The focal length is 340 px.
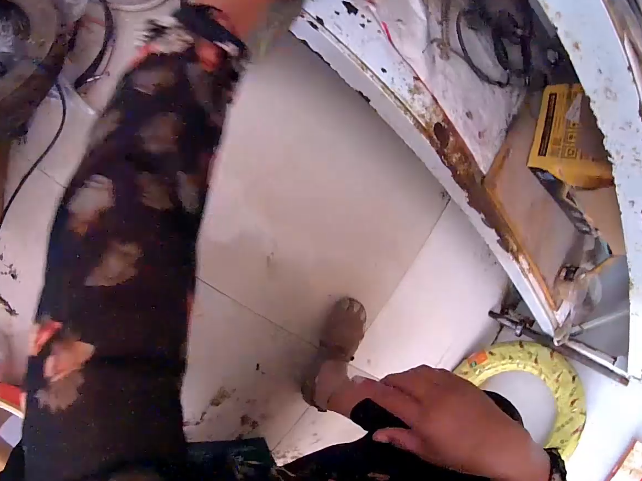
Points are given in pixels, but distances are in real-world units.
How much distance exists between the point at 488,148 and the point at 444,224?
1.018 feet

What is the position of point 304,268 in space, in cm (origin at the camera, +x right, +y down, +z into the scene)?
(-3.1, 5.3, 64.3)

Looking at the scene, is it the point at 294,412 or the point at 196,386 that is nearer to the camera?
the point at 196,386

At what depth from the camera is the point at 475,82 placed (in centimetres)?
45.2

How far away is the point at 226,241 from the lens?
57.0cm

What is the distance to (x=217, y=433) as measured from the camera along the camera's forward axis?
2.095 ft

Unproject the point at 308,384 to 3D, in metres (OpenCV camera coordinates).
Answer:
(-0.024, 0.304, 0.673)

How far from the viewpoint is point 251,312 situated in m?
0.620

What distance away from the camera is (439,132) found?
441 millimetres

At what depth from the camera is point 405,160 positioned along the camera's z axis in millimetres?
637

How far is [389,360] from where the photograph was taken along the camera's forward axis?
79.7 cm

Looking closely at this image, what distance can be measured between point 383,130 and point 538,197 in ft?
1.082

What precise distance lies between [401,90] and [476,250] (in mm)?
572

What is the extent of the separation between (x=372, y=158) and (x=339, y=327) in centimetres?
34.5

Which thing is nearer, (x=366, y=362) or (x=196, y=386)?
(x=196, y=386)

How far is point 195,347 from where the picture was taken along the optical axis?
0.581 meters

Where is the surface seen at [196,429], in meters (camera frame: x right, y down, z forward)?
(-0.264, 0.408, 0.614)

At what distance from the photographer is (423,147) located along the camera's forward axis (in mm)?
451

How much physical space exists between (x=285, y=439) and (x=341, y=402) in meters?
0.244

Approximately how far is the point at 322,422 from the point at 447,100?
752mm
